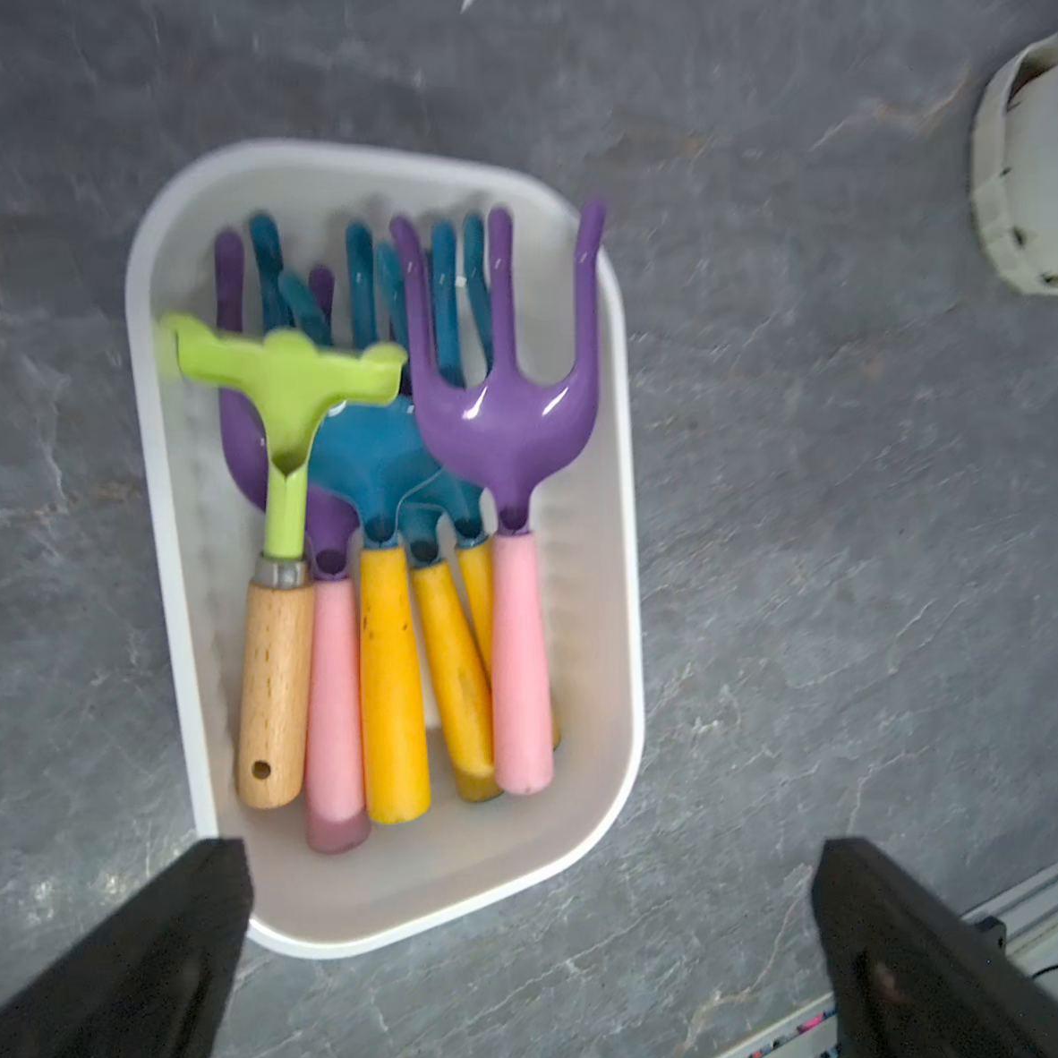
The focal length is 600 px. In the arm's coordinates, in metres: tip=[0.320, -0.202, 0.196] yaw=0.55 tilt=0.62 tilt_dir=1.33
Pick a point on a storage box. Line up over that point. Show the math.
Storage box: pixel (626, 575)
Spot straight below the gripper: (338, 651)
Gap right in the picture ≈ 0.103 m
Gap up in the picture ≈ 0.026 m
Picture right, in the arm's axes = (cos(yaw), sin(yaw)) = (cos(0.55), sin(0.55)) = (0.853, 0.523)
Picture up, in the arm's axes = (-sin(yaw), cos(yaw)) = (-0.523, 0.853)
Move = gap right × picture right + gap up × picture up = 0.103 × (0.853, 0.523) + 0.026 × (-0.523, 0.853) = (0.074, 0.076) m
New position = tip + move = (0.320, -0.202) + (0.074, 0.076) = (0.394, -0.126) m
Length of the move = √(0.074² + 0.076²) = 0.106 m
Lined up before moving (within 0.02 m)? 0.106 ≥ 0.02, so no
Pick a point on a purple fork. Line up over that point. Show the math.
Purple fork: pixel (509, 419)
Spot straight below the gripper: (338, 651)
Gap right in the picture ≈ 0.057 m
Gap up in the picture ≈ 0.083 m
Picture right, in the arm's axes = (cos(yaw), sin(yaw)) = (cos(0.55), sin(0.55)) = (0.853, 0.523)
Picture up, in the arm's axes = (-sin(yaw), cos(yaw)) = (-0.523, 0.853)
Move = gap right × picture right + gap up × picture up = 0.057 × (0.853, 0.523) + 0.083 × (-0.523, 0.853) = (0.005, 0.101) m
New position = tip + move = (0.320, -0.202) + (0.005, 0.101) = (0.325, -0.101) m
Length of the move = √(0.005² + 0.101²) = 0.101 m
Lined up before moving (within 0.02 m)? 0.101 ≥ 0.02, so no
